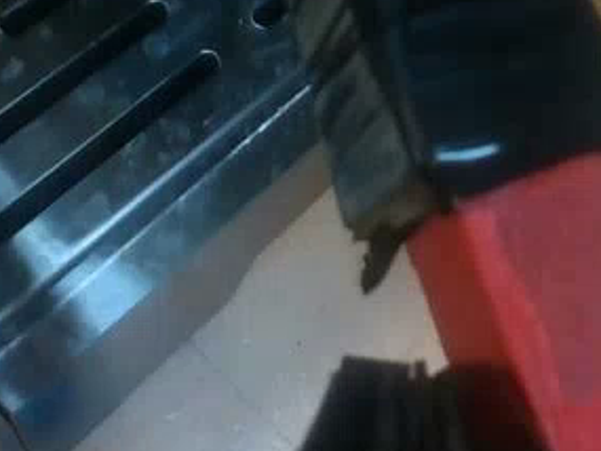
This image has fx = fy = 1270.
(1) Is it more than 500 millimetres from the camera to the surface at x=102, y=62? Write 1 for yes and 0 for no.
Solution: 0
(2) Is the spot seen at x=41, y=116 out past 630 millimetres from the camera? Write 1 for yes and 0 for no.
Solution: 0
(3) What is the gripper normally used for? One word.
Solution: Grasping
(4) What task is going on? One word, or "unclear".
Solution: Unclear
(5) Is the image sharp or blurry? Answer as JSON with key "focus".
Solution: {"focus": "blurry"}
